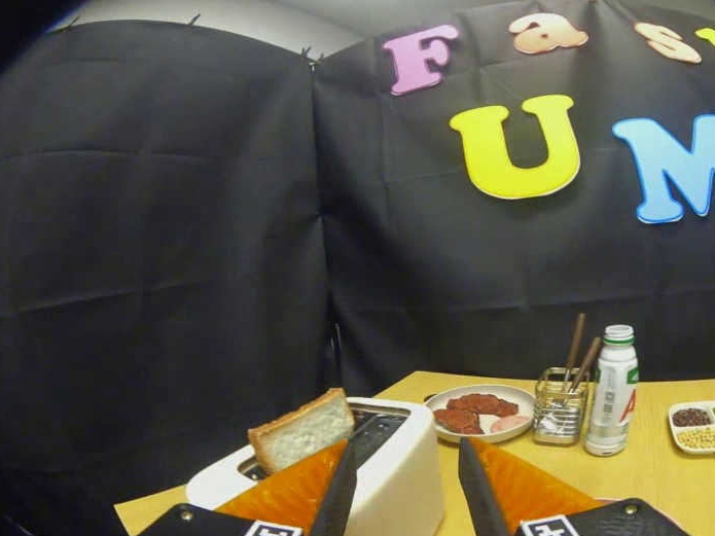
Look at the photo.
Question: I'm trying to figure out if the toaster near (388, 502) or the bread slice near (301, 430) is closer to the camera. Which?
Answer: The toaster.

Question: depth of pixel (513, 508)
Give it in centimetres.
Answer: 6.6 centimetres.

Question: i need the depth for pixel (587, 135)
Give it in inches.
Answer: 23.3 inches.

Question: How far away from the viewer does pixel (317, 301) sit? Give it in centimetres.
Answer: 99.8 centimetres.

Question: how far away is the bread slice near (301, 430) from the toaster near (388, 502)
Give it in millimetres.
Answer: 92 millimetres.

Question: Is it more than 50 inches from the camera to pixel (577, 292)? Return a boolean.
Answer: False

